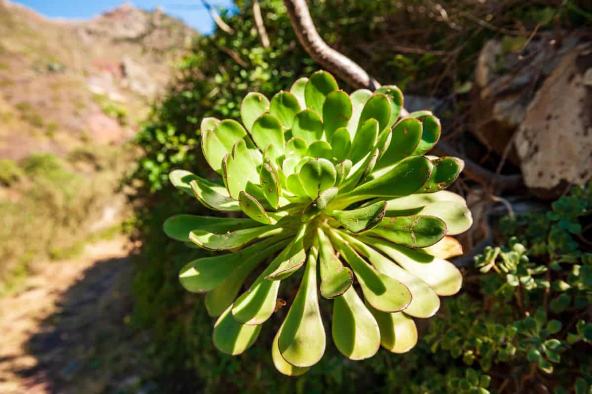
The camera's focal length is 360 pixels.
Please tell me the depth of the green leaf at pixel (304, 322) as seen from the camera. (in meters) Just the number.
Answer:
0.286
